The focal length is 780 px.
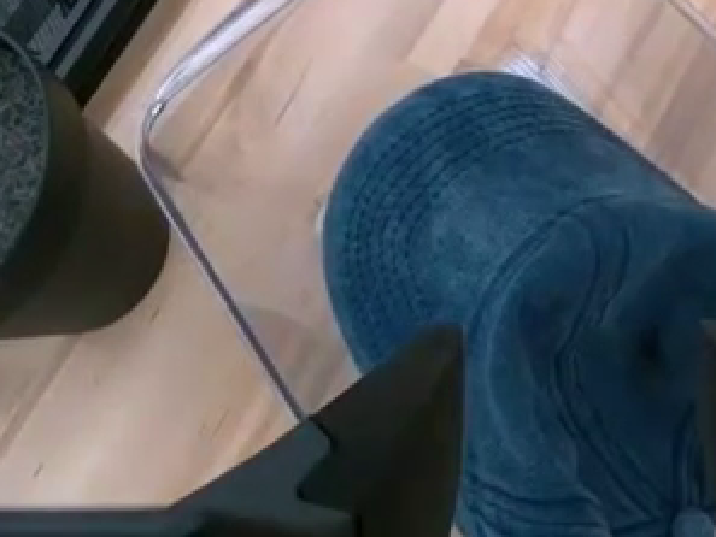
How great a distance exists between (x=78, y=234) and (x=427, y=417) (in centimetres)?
24.0

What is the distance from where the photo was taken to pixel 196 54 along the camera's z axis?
1.293 ft

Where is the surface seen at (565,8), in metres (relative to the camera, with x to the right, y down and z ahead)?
(0.092, -0.117, 0.334)

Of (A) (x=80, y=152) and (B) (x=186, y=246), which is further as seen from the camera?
(B) (x=186, y=246)

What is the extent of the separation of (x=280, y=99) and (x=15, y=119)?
0.113 m

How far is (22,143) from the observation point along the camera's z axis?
0.299 metres

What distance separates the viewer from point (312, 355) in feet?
1.110

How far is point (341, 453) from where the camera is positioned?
70 mm

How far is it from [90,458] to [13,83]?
158 millimetres

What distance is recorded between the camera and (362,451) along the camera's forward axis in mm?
70

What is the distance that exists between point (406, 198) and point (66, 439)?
20.7 cm

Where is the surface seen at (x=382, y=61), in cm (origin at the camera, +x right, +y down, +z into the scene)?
(1.2, -9.5, 36.0)

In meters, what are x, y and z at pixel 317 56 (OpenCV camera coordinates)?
(-0.018, -0.100, 0.372)

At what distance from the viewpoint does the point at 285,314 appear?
0.347 m

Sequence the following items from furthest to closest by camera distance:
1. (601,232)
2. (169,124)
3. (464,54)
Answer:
(169,124) → (464,54) → (601,232)

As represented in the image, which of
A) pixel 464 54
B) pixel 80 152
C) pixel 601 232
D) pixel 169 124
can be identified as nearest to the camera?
pixel 601 232

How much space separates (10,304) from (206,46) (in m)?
0.165

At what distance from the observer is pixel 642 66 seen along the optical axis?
1.036 ft

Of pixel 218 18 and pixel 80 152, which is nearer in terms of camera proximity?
pixel 80 152

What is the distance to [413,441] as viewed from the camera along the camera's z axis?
0.075 m

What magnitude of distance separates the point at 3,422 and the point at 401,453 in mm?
350

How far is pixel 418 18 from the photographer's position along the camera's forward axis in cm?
35.8
